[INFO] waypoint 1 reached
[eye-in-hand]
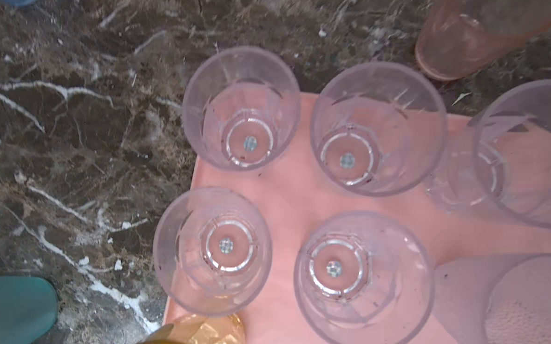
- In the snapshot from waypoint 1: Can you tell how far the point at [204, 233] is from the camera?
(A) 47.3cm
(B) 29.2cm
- B
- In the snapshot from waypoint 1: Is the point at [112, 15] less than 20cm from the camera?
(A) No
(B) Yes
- A
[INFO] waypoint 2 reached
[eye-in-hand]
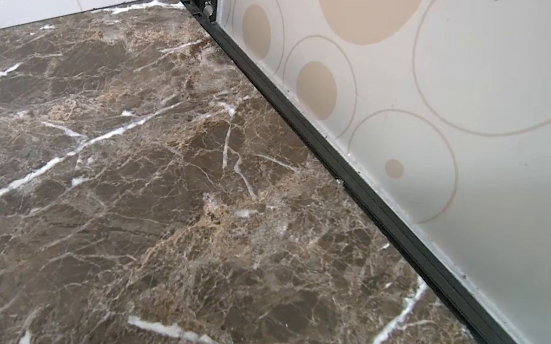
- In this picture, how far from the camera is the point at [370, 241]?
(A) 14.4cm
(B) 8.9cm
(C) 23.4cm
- C
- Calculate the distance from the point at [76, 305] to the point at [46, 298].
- 1.8cm
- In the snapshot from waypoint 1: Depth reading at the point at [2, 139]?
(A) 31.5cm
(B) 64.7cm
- A
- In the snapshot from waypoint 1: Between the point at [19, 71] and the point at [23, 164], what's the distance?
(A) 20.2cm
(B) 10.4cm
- B
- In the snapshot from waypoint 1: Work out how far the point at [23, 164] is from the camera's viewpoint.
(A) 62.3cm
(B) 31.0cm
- B
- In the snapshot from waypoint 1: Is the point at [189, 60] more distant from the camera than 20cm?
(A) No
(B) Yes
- B
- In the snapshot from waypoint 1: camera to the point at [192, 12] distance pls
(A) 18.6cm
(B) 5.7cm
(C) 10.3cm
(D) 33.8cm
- D
